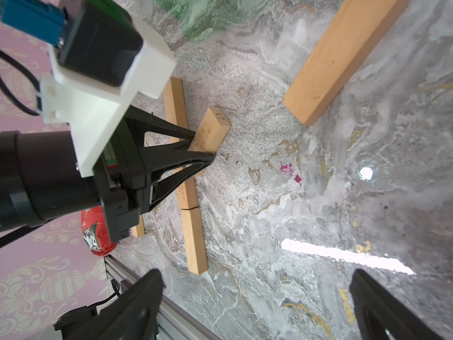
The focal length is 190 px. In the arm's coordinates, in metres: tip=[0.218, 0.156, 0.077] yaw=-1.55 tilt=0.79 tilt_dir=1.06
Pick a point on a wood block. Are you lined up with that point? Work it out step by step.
Wood block: at (214, 127)
Spot straight below the gripper: (314, 235)
Error right in the picture ≈ -0.096 m
Error up in the picture ≈ 0.080 m
Picture right, in the arm's axes = (cos(yaw), sin(yaw)) = (cos(-1.55), sin(-1.55)) = (0.021, -1.000)
Picture up, in the arm's axes = (-sin(yaw), cos(yaw)) = (1.000, 0.021)
Move = error right * picture right + error up * picture up = -0.096 * (0.021, -1.000) + 0.080 * (1.000, 0.021) = (0.078, 0.098) m
Target = tip + move = (0.218, 0.156) + (0.078, 0.098) = (0.296, 0.254) m
Length of the move = sqrt(0.078^2 + 0.098^2) = 0.125 m
Lined up (within 0.02 m)? 0.125 >= 0.02, so no
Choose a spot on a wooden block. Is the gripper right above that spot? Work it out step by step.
Wooden block: at (362, 20)
Spot straight below the gripper: (314, 235)
Error right in the picture ≈ 0.030 m
Error up in the picture ≈ 0.122 m
Picture right, in the arm's axes = (cos(yaw), sin(yaw)) = (cos(-1.55), sin(-1.55)) = (0.021, -1.000)
Picture up, in the arm's axes = (-sin(yaw), cos(yaw)) = (1.000, 0.021)
Move = error right * picture right + error up * picture up = 0.030 * (0.021, -1.000) + 0.122 * (1.000, 0.021) = (0.123, -0.027) m
Target = tip + move = (0.218, 0.156) + (0.123, -0.027) = (0.341, 0.129) m
Length of the move = sqrt(0.123^2 + (-0.027)^2) = 0.126 m
Lined up (within 0.02 m)? 0.126 >= 0.02, so no
